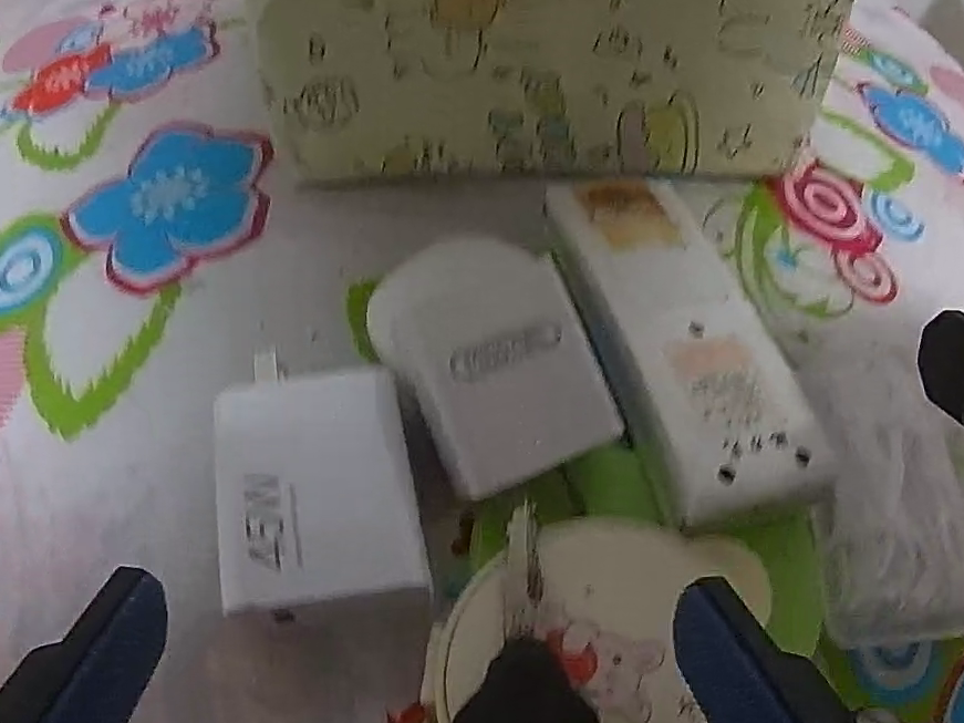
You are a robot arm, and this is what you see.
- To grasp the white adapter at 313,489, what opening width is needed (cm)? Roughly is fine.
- The real width of the white adapter at 313,489 is roughly 4 cm.
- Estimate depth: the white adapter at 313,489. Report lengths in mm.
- Seen from the camera, the white adapter at 313,489 lies at a depth of 148 mm.
